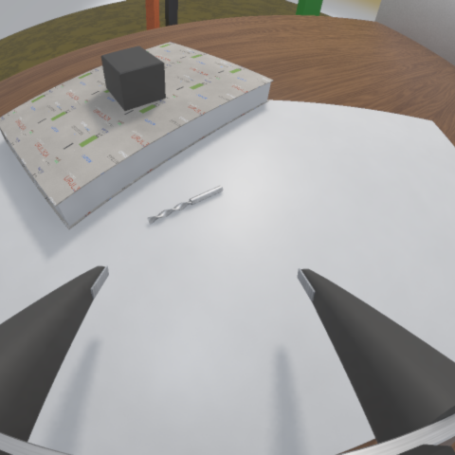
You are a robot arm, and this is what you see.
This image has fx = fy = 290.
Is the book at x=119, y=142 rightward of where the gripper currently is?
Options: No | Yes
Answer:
No
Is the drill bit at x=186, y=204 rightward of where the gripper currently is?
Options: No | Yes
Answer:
No
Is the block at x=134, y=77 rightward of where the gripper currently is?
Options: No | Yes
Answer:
No
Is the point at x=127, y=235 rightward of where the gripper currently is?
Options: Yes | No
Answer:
No
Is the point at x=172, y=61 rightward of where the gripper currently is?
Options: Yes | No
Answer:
No
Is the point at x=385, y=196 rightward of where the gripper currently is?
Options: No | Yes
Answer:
Yes
